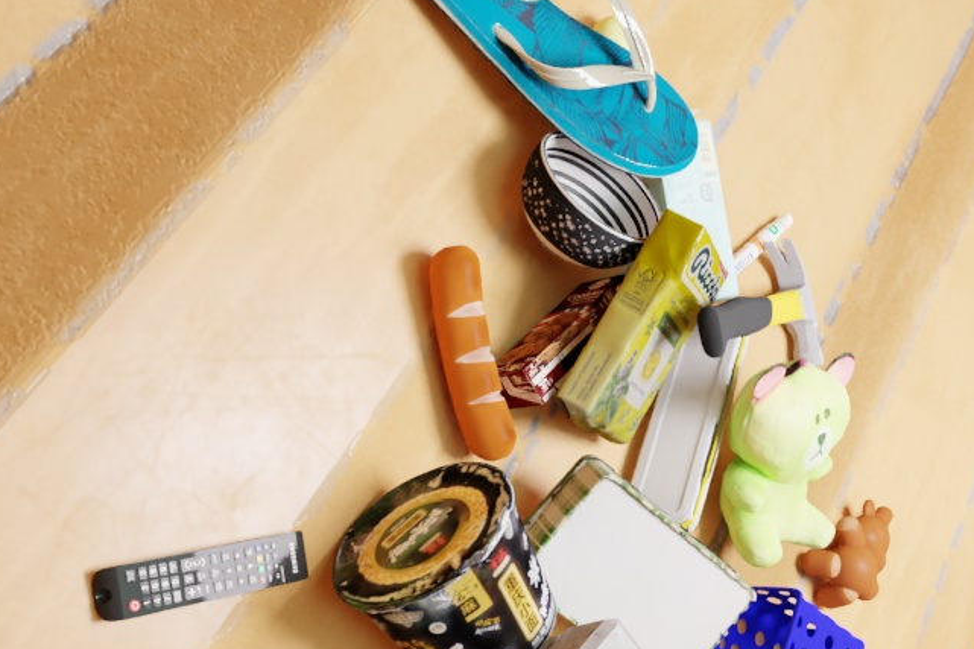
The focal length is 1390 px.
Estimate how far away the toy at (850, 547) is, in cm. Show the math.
Edges: (844, 509), (844, 607)
True span across the line of sight ≈ 9.7 cm
Span in pixels = 607 - 509 = 98 px
Distance = focal length · true span / span in pixels = 1390 · 9.7 / 98 = 137.6 cm
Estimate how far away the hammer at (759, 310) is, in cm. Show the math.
Edges: (698, 318), (815, 318)
True span across the line of sight ≈ 10.3 cm
Span in pixels = 815 - 698 = 117 px
Distance = focal length · true span / span in pixels = 1390 · 10.3 / 117 = 122.4 cm
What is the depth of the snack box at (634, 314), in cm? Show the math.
Edges: (705, 228), (585, 430)
True span across the line of sight ≈ 18.8 cm
Span in pixels = √((705 - 585)² + (430 - 228)²) = 235 px
Distance = focal length · true span / span in pixels = 1390 · 18.8 / 235 = 111.2 cm
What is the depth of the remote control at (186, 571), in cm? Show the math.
Edges: (92, 598), (305, 555)
True span across the line of sight ≈ 14.0 cm
Span in pixels = √((305 - 92)² + (598 - 555)²) = 217 px
Distance = focal length · true span / span in pixels = 1390 · 14.0 / 217 = 89.7 cm
